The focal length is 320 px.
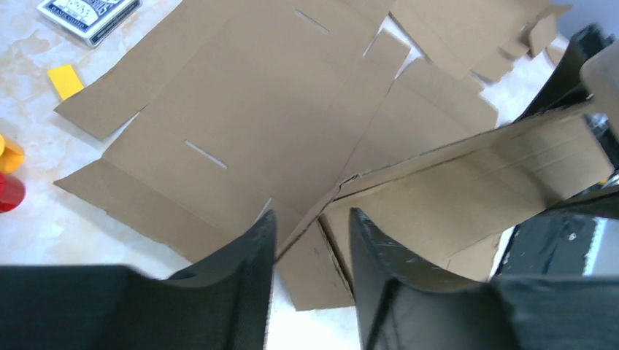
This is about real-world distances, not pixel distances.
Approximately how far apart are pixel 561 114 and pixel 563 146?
0.04 m

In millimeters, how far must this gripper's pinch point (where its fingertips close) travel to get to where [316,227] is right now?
38

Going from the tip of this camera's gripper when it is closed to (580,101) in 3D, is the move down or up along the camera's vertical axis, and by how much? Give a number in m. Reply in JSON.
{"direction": "up", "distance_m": 0.068}

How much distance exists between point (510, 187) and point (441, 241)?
7.7 cm

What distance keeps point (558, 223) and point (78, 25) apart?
2.271ft

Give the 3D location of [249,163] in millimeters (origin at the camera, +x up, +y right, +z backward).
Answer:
(14, -79, -380)

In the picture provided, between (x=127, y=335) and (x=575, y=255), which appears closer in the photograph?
(x=127, y=335)

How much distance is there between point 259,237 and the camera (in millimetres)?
105

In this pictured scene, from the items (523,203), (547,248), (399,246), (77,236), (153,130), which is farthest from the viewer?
(547,248)

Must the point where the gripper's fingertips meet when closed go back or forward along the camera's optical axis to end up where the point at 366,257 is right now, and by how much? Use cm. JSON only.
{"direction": "back", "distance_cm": 5.4}

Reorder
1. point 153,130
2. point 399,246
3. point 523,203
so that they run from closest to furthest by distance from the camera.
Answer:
point 399,246
point 523,203
point 153,130

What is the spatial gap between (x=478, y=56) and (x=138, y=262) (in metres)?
0.58

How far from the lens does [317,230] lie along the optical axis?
0.18 m

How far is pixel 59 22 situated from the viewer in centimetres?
36.0

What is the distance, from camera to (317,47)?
453 mm

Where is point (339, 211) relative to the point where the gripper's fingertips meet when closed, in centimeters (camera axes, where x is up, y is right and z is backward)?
(-0.1, 1.4, -3.3)

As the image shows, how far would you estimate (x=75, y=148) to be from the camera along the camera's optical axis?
33.9 cm

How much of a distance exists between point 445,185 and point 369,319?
14.6 cm

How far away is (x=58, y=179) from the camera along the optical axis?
32.7 cm

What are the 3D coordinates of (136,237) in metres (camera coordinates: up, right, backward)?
(-0.066, -0.188, -0.329)

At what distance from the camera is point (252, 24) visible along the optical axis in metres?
0.44

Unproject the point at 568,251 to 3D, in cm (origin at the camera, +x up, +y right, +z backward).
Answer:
(-11.1, 37.1, -45.5)

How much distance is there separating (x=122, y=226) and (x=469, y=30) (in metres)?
0.60

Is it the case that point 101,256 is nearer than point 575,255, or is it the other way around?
point 101,256

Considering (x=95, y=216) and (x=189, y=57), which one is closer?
(x=95, y=216)

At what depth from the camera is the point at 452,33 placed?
529mm

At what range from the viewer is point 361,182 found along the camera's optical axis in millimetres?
178
